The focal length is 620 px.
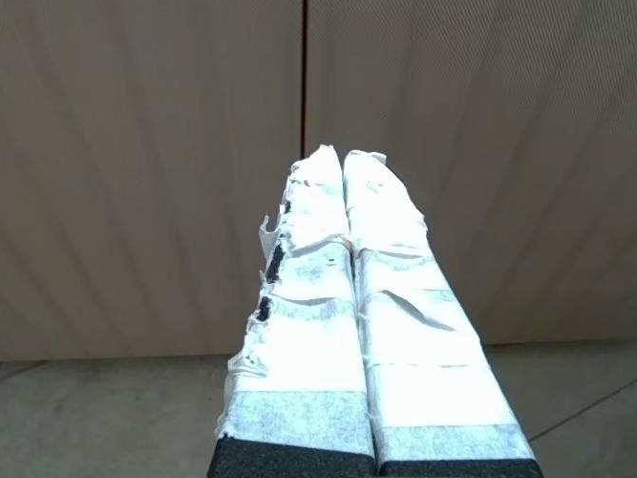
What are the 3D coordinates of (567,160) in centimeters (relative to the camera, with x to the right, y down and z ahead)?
(17.7, -5.6, 44.6)

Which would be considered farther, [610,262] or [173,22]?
[610,262]

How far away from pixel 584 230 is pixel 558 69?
8.21 inches

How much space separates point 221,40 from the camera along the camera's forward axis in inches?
12.97

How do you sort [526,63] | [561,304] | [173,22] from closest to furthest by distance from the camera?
[173,22] → [526,63] → [561,304]

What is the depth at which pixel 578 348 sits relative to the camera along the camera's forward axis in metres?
0.807

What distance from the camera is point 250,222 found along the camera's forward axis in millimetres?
486

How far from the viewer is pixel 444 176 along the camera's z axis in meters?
0.453

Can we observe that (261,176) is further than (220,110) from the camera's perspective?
Yes

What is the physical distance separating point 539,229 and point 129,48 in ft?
1.193

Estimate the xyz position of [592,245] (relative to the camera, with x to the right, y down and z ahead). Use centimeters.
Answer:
(24.2, 0.5, 55.9)

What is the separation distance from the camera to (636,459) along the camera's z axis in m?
0.735

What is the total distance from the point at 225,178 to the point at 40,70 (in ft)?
0.471

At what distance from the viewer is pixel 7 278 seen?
0.542 m

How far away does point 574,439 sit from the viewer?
0.746 m

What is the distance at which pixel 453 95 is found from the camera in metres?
0.380

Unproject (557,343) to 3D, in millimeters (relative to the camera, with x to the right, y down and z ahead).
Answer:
(304, 133, 810)

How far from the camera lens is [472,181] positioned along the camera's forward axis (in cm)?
46.0

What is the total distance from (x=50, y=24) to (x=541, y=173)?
342mm

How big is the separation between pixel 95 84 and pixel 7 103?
0.058 m

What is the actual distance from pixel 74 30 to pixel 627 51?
0.310m

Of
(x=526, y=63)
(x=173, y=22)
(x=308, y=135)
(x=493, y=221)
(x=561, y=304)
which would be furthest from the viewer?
(x=561, y=304)

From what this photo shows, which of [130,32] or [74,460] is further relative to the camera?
[74,460]
